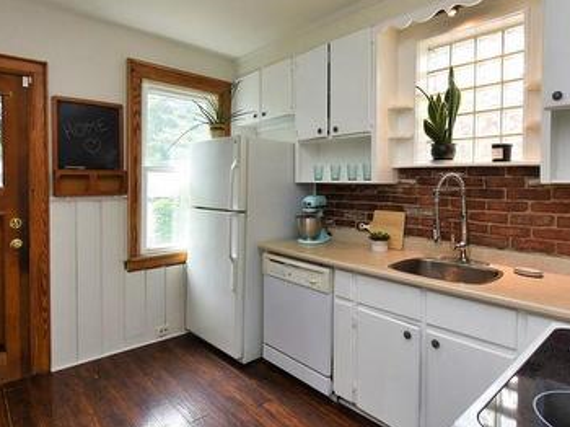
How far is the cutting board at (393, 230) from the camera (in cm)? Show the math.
Edge pixels: (389, 210), (389, 249)
Physical size ≈ 25.6 cm
Size in the image = 249 - 210 = 39 px
Focal length ≈ 360 px
Distance = focal length * physical size / size in the image = 360 * 25.6 / 39 = 236.3 cm
